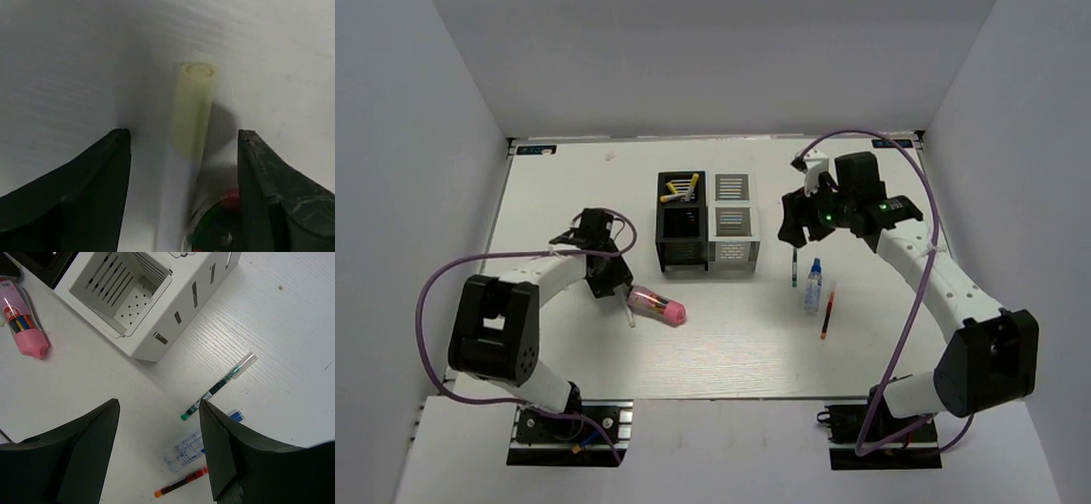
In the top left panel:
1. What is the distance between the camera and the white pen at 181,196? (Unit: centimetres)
~17.2 centimetres.
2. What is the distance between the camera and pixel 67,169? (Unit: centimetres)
~10.7 centimetres.
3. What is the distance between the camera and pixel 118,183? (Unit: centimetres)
~13.9 centimetres.
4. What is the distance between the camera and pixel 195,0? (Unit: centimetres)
~12.7 centimetres.
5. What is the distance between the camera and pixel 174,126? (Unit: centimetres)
~15.2 centimetres.
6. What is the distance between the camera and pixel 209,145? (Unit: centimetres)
~16.0 centimetres.
